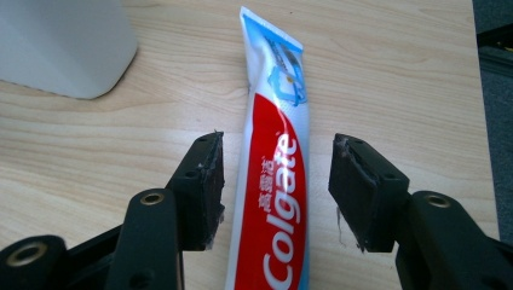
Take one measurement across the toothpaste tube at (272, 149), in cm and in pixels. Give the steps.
Real size ~ 3.4 cm
Opposite edges: (242, 149), (307, 149)
Size in the image = 307 - 242 = 65 px
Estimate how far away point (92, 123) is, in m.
0.182
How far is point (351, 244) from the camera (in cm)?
14.7
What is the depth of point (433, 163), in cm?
16.8
